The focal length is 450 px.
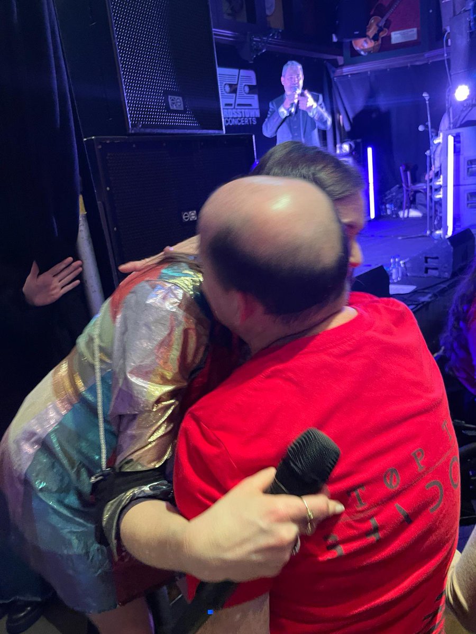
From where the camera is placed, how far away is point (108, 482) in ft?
2.12

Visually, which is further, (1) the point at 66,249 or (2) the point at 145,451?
(1) the point at 66,249

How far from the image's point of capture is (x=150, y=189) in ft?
5.08

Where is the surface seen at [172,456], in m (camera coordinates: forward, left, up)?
(0.68, 0.10, -0.21)

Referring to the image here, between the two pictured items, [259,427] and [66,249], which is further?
[66,249]

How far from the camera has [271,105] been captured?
5.49 meters

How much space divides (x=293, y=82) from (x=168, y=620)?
4.76 m

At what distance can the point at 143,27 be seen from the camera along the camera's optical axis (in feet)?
4.94

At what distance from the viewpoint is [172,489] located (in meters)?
0.65

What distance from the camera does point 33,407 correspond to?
0.89 meters

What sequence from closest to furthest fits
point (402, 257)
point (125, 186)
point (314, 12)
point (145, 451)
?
1. point (145, 451)
2. point (125, 186)
3. point (402, 257)
4. point (314, 12)

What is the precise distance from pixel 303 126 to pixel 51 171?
4320mm

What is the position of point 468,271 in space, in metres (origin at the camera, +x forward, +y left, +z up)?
(1.55, -0.80, 0.16)

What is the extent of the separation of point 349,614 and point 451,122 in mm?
5870

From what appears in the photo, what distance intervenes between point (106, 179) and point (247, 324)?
101 centimetres

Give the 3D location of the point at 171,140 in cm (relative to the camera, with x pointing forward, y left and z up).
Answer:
(160, 24, 63)

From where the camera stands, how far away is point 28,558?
3.34 ft

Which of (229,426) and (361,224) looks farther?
(361,224)

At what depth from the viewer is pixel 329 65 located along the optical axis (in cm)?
661

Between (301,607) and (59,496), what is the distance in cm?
55

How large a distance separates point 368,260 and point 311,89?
3390 millimetres

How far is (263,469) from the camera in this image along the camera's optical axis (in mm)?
506

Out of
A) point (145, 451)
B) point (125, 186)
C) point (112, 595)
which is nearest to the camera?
point (145, 451)
